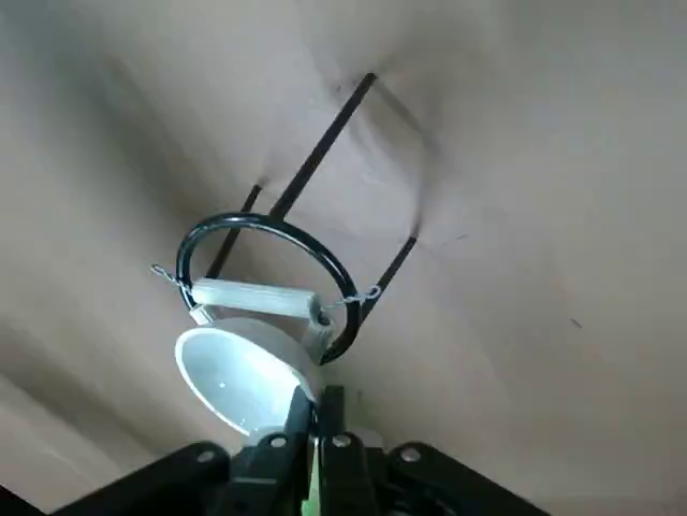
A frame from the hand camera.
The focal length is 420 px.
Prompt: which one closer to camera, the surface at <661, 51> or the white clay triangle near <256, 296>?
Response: the white clay triangle near <256, 296>

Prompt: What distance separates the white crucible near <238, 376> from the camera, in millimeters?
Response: 167 mm

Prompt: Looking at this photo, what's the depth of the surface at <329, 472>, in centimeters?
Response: 9.2 cm

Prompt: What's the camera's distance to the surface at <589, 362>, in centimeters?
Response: 30.6 cm

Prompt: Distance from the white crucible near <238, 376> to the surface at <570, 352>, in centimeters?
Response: 25.1 cm

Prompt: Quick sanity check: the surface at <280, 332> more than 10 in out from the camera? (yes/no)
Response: no

